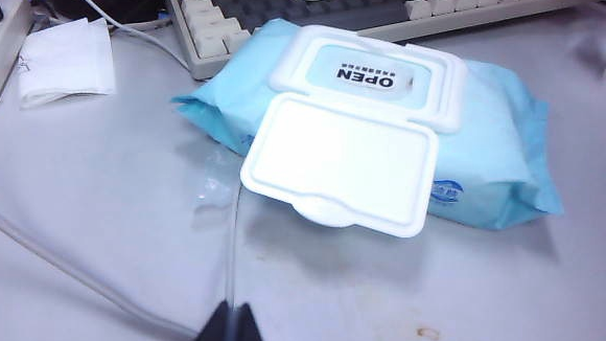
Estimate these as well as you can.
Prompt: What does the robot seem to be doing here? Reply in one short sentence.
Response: It seems to be working with the lid of a wipes pack on a desk.

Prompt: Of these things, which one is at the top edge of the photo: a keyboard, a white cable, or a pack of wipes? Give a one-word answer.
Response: Keyboard

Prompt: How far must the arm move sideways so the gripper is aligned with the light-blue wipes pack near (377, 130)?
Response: right by 5.7 cm

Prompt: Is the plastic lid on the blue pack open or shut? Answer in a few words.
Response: It is flipped open.

